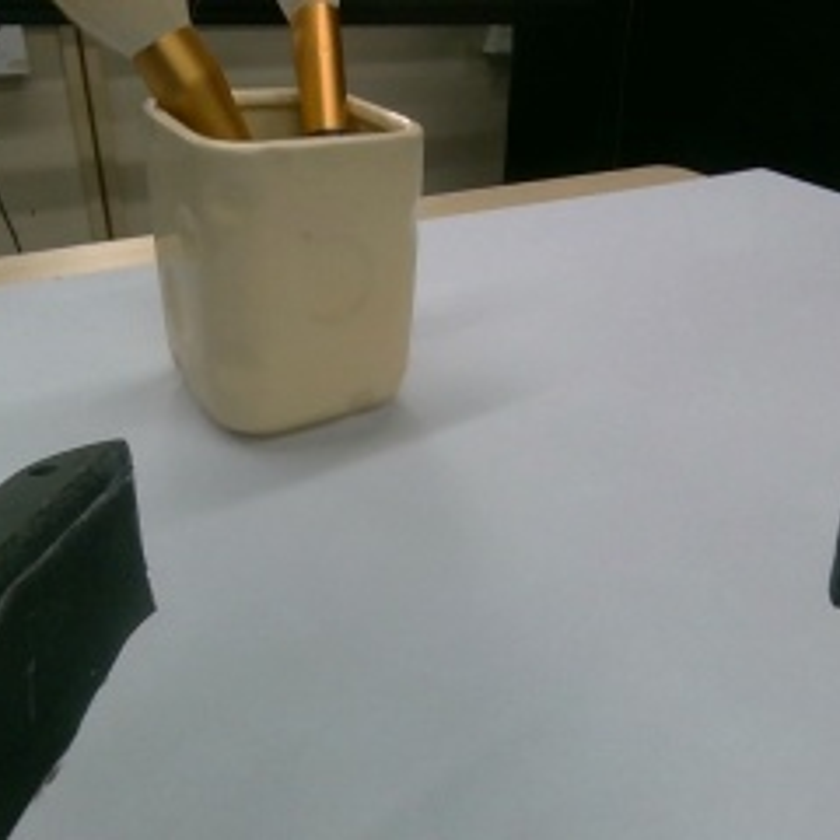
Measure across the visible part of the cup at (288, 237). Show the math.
Real size ≈ 13.1 cm
Edges: (282, 91), (297, 424)
Apparent size = sqrt((297 - 282)^2 + (424 - 91)^2) = 333 px
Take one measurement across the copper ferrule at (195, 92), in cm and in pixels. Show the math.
Real size ≈ 2.3 cm
Edges: (168, 111), (223, 75)
Apparent size = sqrt((223 - 168)^2 + (111 - 75)^2) = 66 px
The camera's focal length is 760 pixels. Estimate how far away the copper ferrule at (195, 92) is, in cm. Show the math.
Distance from the camera = focal length * real size / apparent size = 760 * 2.3 / 66 = 26.5 cm
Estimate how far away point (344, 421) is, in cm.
30.1
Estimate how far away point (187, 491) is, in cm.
25.9
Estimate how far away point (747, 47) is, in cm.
121.4
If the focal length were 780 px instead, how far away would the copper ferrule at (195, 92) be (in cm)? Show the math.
Distance from the camera = focal length * real size / apparent size = 780 * 2.3 / 66 = 27.2 cm
